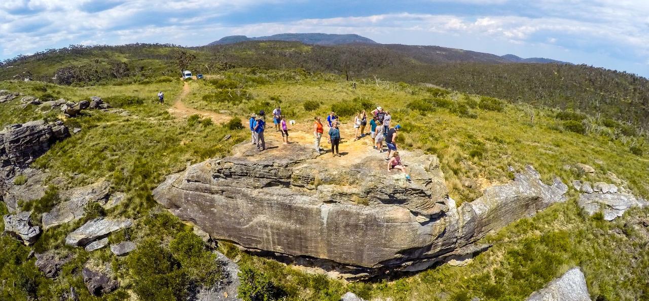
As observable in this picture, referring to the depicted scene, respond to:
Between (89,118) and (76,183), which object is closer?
(76,183)

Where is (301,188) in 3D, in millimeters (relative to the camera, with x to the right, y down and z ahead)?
(-1137, 1887, 13984)

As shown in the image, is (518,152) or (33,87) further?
(33,87)

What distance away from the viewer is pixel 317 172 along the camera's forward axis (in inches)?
551

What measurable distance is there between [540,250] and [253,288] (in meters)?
14.2

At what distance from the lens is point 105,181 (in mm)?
17359

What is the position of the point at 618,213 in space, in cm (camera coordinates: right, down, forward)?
(1724, 370, 1662)

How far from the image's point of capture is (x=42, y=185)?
18.0m

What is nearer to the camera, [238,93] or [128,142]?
[128,142]

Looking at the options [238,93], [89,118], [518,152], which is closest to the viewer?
[518,152]

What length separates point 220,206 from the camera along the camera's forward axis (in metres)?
14.7

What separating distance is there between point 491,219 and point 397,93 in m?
27.0

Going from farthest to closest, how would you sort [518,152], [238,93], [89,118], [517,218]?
[238,93], [89,118], [518,152], [517,218]

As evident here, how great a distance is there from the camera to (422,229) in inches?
505

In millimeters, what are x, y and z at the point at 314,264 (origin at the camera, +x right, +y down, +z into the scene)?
(-547, 6022, 14945)

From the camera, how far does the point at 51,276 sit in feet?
48.2

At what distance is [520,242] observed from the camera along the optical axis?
47.9 ft

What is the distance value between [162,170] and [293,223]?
31.6ft

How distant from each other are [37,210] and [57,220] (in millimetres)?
1757

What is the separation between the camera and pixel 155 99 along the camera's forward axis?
1278 inches

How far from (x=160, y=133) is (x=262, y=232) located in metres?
13.4

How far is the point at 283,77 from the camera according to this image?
51.0m

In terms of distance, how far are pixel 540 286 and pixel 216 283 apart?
15263 millimetres
